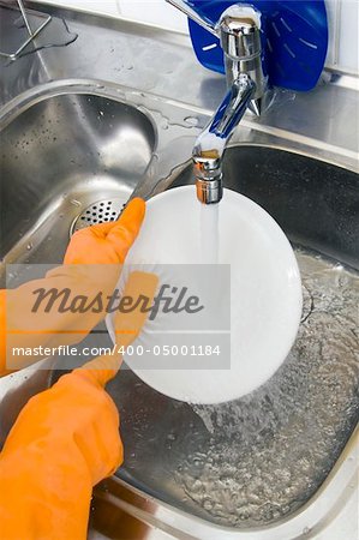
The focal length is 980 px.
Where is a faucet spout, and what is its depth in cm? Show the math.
Position in the image: (220, 139)
Edge pixels: (198, 199), (244, 73)
Apparent size = √((244 − 198)² + (199 − 73)²) = 134 px
Actual size ≈ 15.1 cm
Depth = focal length × actual size / apparent size = 980 × 15.1 / 134 = 110.4 cm
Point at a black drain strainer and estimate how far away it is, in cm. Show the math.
Position in the image: (99, 214)
Edge pixels: (71, 227), (126, 199)
Apparent size = √((126 − 71)² + (227 − 199)²) = 62 px
Actual size ≈ 9.1 cm
Depth = focal length × actual size / apparent size = 980 × 9.1 / 62 = 143.8 cm
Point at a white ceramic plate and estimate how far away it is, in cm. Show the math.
Position in the image: (249, 289)
Edge pixels: (191, 186), (237, 397)
Apparent size = √((237 − 191)² + (397 − 186)²) = 216 px
Actual size ≈ 26.2 cm
Depth = focal length × actual size / apparent size = 980 × 26.2 / 216 = 118.9 cm
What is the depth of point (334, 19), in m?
1.215
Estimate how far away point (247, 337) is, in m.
1.186
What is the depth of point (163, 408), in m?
1.220
